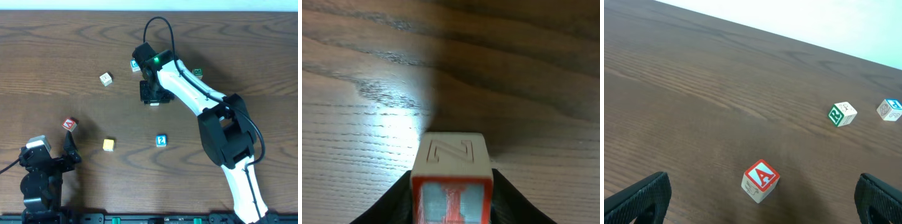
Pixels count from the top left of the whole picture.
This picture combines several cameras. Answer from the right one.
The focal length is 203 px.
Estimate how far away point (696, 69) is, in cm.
38.8
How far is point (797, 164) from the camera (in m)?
0.274
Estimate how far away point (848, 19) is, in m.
0.533
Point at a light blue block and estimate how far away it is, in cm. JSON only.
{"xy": [890, 110], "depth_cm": 36.6}
